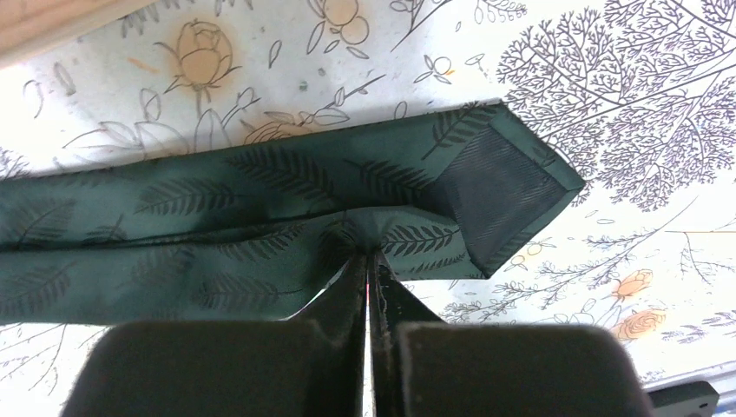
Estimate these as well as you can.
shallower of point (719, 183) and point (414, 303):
point (414, 303)
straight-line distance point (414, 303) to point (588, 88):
102 mm
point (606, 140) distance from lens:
144 mm
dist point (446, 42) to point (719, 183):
141 mm
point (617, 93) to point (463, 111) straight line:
57 mm
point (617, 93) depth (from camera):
134 mm
